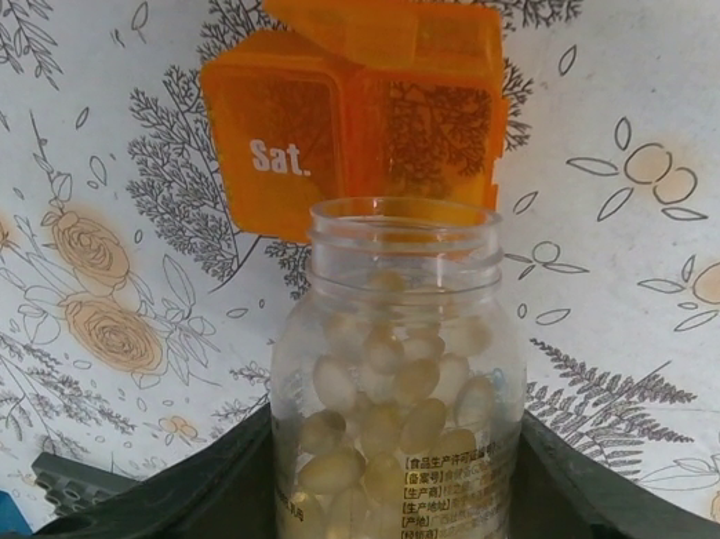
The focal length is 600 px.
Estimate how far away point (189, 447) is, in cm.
26.2
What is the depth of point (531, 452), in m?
0.109
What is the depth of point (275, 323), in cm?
19.1
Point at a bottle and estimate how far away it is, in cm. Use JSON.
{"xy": [397, 371], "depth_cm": 10.2}
